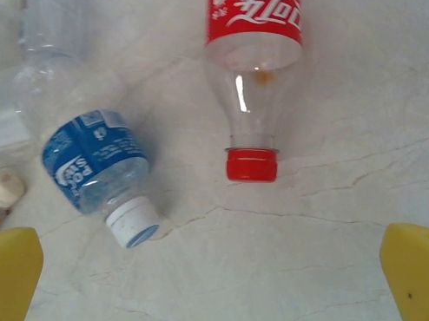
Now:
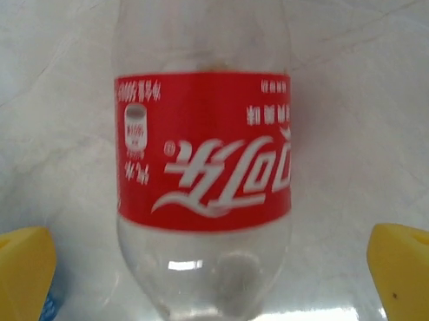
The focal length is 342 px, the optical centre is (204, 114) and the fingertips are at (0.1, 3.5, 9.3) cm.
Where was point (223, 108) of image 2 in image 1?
out of view
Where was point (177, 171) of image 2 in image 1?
[240, 4]
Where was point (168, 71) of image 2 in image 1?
out of view
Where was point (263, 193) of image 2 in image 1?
[284, 20]
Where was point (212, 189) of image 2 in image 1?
[257, 12]
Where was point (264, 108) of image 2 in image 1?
out of view
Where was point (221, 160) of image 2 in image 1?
out of view
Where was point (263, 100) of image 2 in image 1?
out of view
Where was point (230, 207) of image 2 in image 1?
[267, 20]
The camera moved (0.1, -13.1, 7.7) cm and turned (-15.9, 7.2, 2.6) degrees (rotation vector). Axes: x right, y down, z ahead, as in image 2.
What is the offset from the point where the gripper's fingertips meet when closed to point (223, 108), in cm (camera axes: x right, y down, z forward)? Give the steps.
Same point in image 1: out of view, so can't triangulate
Depth by eye ≈ 9.4 cm
Right of the camera = (x - centre x) × depth / focal length = (223 - 204) × 9.4 / 342 = 0.5 cm
Down from the camera = (y - centre y) × depth / focal length = (108 - 114) × 9.4 / 342 = -0.2 cm
Offset = (right, down, depth) - fingertips = (0.5, -0.2, 9.4) - (0.1, 3.5, 9.3) = (0.4, -3.7, 0.1) cm
Would closing now pinch that exact spot? no
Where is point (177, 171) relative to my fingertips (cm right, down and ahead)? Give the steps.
Same point in image 1: (240, 4)
Lens distortion: small
Corrected for the turn = (240, 4) rotated by (15.9, -7.2, -2.6) degrees = (191, -114)
Parallax in y = -114 - 171 = -285 px
Pixels from centre = -114 - 114 = -228 px
Depth = (focal length × move down - pixels from centre × move ahead) / parallax = (342 × (-13.1) - (-228) × 7.7) / (-285) = (-4480.2 - (-1755.6)) / (-285) = -2724.6 / (-285) = 9.6 cm
Right of the camera = (x - centre x) × depth / focal length = (177 - 204) × 9.6 / 342 = -0.8 cm
Down from the camera = (y - centre y) × depth / focal length = (171 - 114) × 9.6 / 342 = 1.6 cm
Offset = (right, down, depth) - fingertips = (-0.8, 1.6, 9.6) - (0.1, 3.5, 9.3) = (-0.9, -1.9, 0.3) cm
Would closing now pinch that exact spot? maybe
